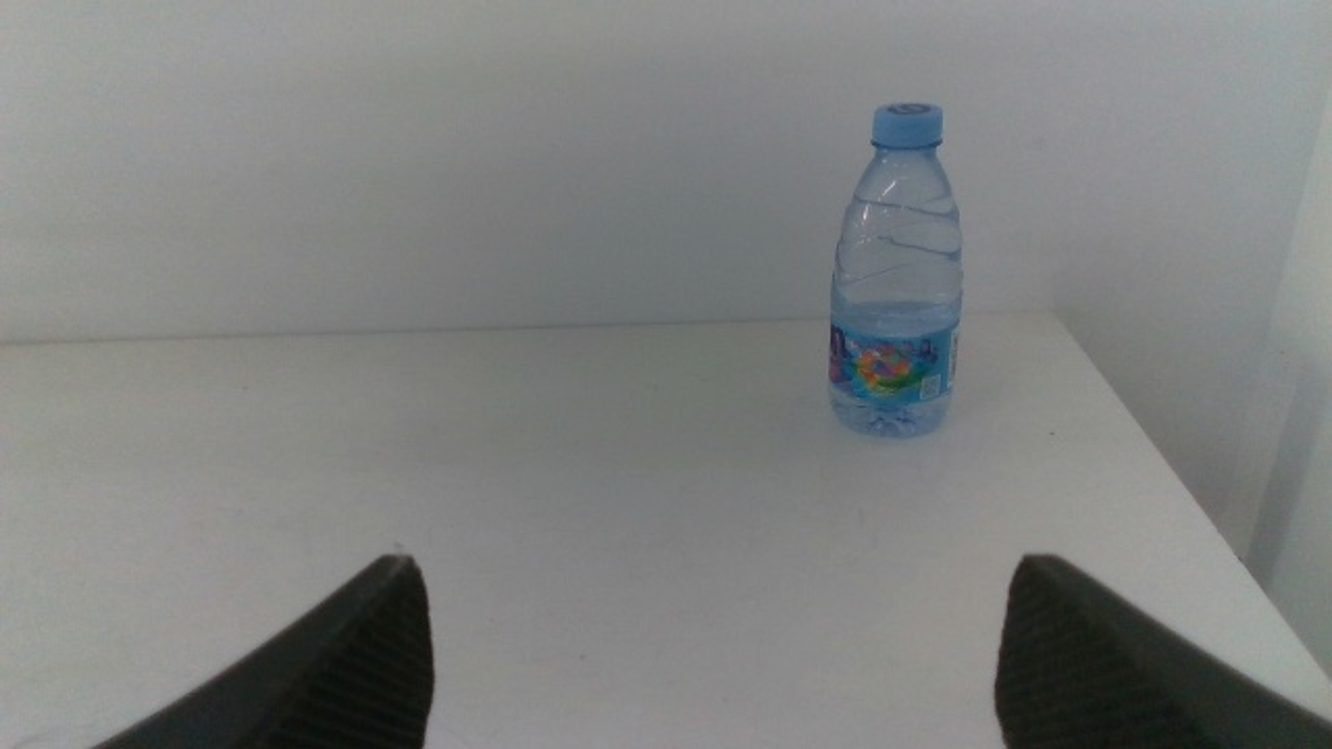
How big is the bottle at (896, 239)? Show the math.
Physical span ≈ 16.7 cm
Edge pixels: (891, 436), (901, 105)
Apparent span = √((901 − 891)² + (436 − 105)²) = 331 px
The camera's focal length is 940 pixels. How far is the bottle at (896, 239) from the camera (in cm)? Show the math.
Distance from the camera = focal length × physical span ÷ apparent span = 940 × 16.7 ÷ 331 = 47.4 cm
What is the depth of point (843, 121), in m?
0.584
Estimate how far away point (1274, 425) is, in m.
0.616
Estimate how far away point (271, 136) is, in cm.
61.4
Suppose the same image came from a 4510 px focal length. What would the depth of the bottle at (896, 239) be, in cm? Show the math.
Distance from the camera = focal length × physical span ÷ apparent span = 4510 × 16.7 ÷ 331 = 227.5 cm
